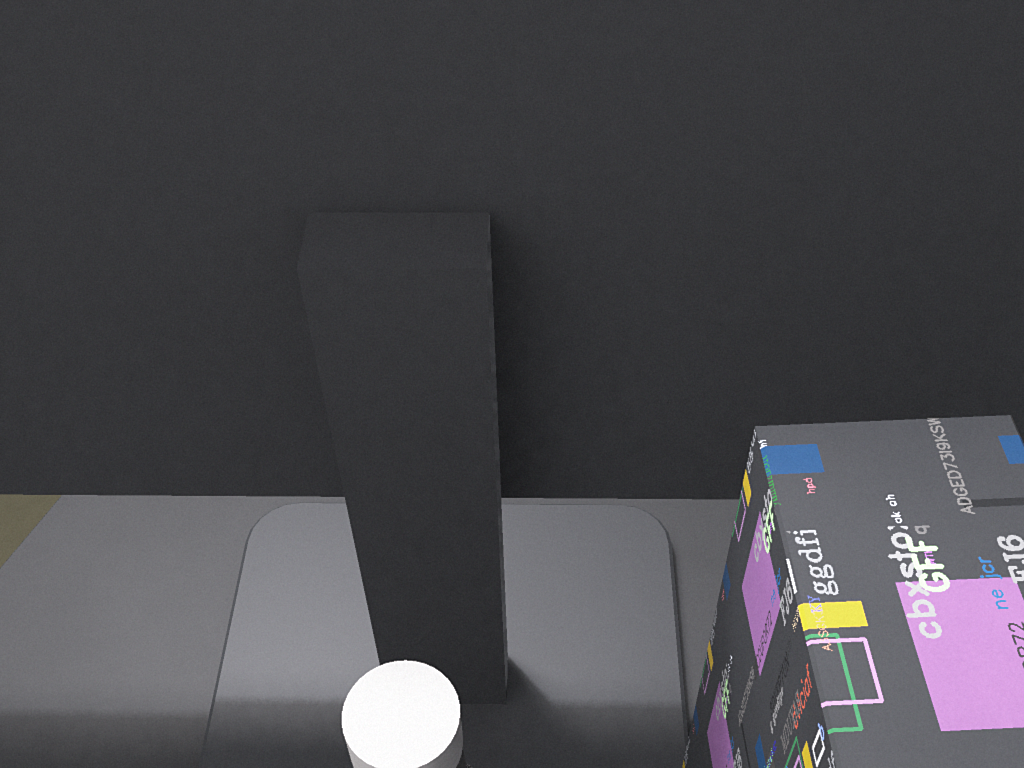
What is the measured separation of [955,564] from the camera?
0.232m

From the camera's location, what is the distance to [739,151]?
1.097ft

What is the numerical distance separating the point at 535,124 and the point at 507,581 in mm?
304

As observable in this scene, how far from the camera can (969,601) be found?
8.91 inches

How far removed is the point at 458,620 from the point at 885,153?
0.838 ft

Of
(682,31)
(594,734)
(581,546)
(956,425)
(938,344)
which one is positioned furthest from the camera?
(581,546)

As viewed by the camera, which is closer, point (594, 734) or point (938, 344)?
point (938, 344)

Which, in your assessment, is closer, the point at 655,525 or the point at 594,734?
the point at 594,734

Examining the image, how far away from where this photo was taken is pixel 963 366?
0.399 meters

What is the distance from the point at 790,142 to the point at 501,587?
0.218 meters

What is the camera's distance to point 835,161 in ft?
1.103

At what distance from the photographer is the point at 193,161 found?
341 millimetres

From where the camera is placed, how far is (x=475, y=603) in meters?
0.470

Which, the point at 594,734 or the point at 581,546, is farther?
the point at 581,546

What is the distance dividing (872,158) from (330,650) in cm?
34.9

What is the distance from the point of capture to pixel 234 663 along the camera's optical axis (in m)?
0.551

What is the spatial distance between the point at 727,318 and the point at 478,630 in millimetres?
182

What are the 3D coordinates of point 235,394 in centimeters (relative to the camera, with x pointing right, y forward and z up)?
(-10.0, 41.8, -0.4)

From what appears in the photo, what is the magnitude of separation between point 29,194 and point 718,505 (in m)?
0.391

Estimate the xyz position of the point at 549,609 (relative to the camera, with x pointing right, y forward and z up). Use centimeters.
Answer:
(1.8, 56.8, -11.0)

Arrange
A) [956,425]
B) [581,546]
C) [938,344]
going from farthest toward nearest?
[581,546], [938,344], [956,425]

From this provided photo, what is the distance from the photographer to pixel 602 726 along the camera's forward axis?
0.527m

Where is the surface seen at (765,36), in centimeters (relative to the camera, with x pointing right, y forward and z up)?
(6.7, 30.7, 9.2)
